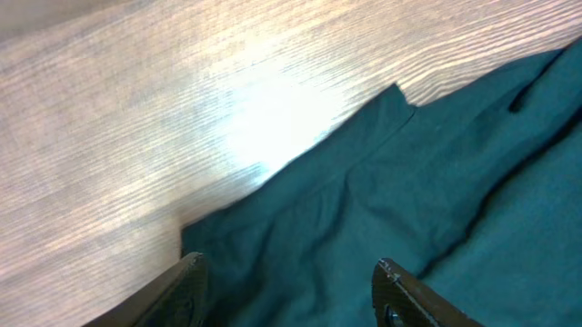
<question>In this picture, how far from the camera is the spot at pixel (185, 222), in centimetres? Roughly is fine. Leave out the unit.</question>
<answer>22</answer>
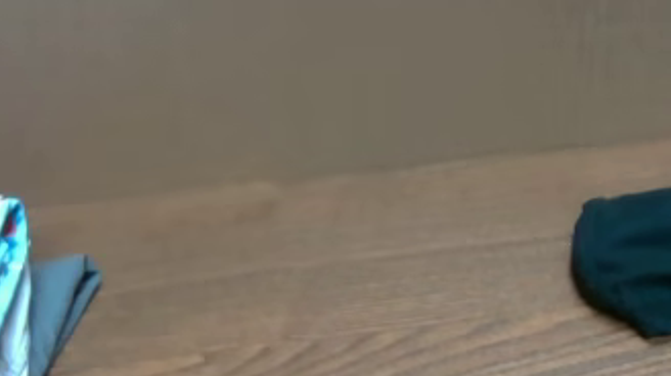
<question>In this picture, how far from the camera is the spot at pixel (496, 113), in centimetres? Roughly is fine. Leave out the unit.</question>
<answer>60</answer>
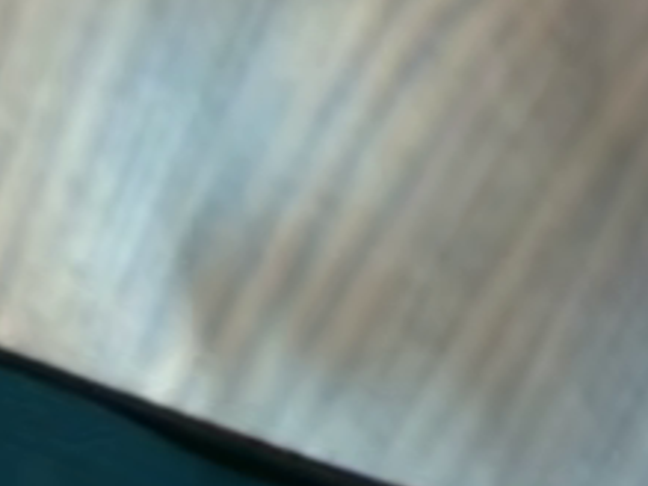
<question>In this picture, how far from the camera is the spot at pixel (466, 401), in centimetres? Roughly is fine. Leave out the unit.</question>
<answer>21</answer>
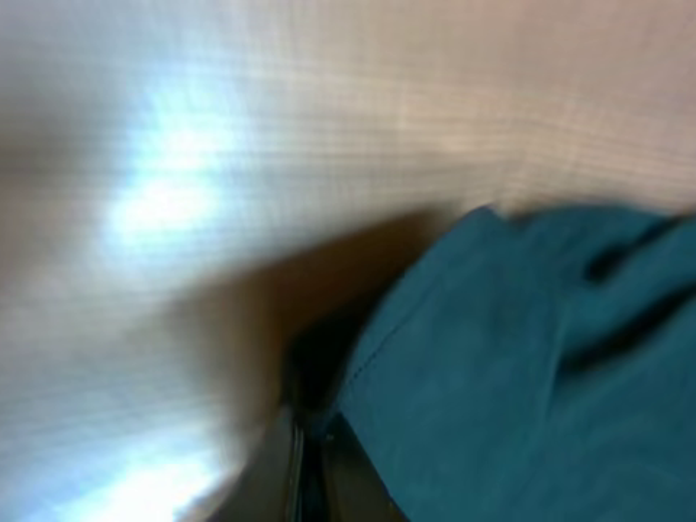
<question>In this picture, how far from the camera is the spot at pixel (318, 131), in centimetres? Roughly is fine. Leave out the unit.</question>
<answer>17</answer>
